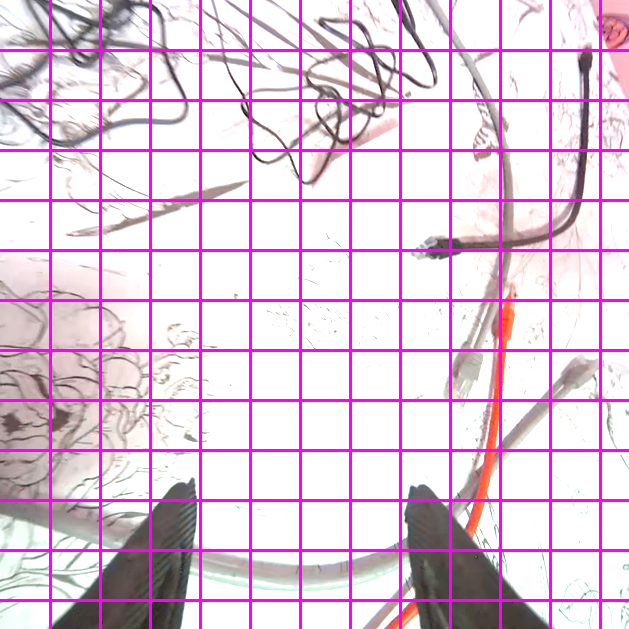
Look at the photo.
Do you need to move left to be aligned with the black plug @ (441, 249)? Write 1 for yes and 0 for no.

0

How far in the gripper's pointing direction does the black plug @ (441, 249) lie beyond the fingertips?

19.2 centimetres

